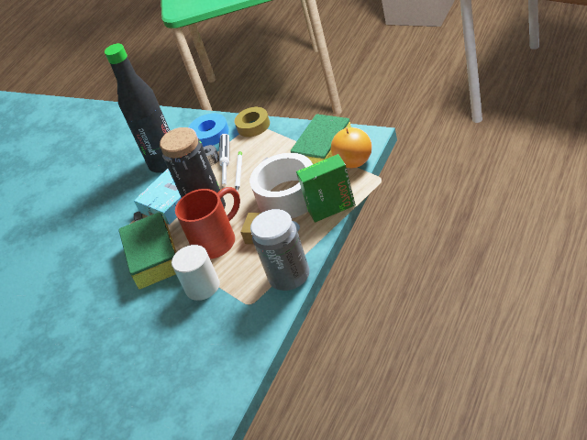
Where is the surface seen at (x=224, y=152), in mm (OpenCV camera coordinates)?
(-116, -113, 1353)

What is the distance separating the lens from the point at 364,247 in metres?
2.072

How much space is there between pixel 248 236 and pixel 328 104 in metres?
1.417

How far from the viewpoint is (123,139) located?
148.0cm

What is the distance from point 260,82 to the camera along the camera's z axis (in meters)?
2.726

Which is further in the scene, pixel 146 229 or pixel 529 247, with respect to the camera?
pixel 529 247

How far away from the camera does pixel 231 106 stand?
2.665 meters

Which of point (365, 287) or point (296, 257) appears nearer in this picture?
point (296, 257)

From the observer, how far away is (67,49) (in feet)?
10.575

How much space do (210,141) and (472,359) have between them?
0.781 meters

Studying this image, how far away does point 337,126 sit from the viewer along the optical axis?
4.324ft

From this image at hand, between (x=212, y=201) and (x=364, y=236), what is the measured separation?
94.9 cm

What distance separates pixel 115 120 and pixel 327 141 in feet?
1.522

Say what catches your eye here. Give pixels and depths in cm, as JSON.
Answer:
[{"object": "bottle", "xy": [138, 108], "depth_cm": 129.1}, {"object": "screwdriver", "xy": [224, 155], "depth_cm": 134.8}]

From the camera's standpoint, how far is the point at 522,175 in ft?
6.968

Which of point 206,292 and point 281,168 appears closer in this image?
point 206,292

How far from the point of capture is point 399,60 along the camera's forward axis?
2.626 metres

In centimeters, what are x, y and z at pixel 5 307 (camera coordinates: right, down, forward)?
(-44.0, 13.4, 123.4)
